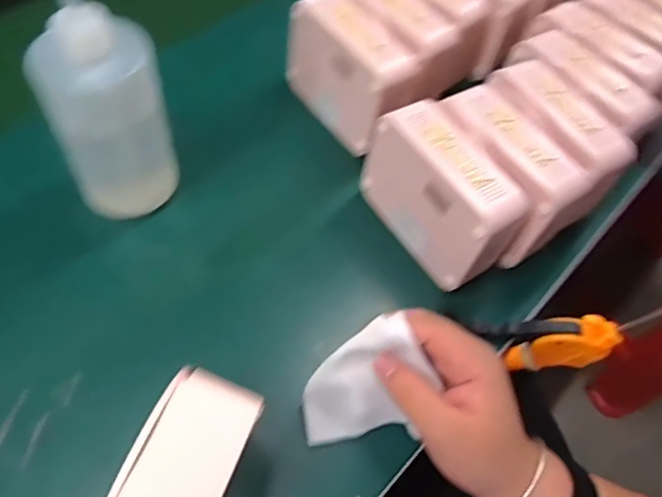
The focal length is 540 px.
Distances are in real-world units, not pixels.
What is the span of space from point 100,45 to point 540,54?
0.350 meters

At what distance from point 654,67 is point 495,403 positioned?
1.078 feet

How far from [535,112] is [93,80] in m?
0.323

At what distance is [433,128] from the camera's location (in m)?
0.403

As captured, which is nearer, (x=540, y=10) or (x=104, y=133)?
(x=104, y=133)

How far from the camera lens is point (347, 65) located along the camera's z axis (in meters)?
0.453

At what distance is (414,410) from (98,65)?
0.970 feet

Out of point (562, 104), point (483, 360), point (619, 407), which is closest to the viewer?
point (483, 360)

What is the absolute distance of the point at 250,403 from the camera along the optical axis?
0.286m

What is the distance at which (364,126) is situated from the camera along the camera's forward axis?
47.2cm

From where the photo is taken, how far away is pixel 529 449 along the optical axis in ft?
1.149

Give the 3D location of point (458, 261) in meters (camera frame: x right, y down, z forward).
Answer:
(0.096, 0.010, 0.407)

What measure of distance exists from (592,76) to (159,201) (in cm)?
37.5

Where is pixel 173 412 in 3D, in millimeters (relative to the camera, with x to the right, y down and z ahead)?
(-79, 83, 273)

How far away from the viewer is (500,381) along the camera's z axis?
0.341 meters

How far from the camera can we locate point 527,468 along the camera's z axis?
1.126 ft

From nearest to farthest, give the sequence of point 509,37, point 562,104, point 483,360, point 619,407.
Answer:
point 483,360, point 562,104, point 509,37, point 619,407

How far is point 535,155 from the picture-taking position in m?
0.398

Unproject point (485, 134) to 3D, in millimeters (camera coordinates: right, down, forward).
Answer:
(115, -85, 404)

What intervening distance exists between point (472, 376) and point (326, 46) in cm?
29.8

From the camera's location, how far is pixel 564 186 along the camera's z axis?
38.6cm

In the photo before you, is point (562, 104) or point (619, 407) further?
point (619, 407)

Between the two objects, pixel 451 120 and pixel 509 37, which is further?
pixel 509 37
